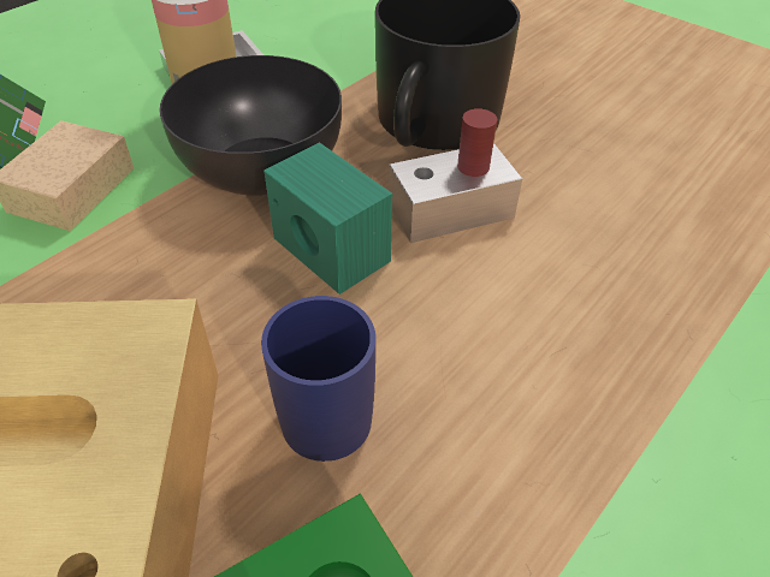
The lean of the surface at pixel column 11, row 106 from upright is 43°.
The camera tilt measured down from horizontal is 47°.
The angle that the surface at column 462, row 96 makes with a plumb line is 2°.
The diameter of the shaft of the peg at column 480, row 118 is 1.9 centimetres.
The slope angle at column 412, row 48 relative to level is 89°.
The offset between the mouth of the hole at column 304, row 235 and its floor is 0.7 centimetres.
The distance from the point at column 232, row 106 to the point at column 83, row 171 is 11.0 centimetres.
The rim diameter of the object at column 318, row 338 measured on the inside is 4.1 centimetres.
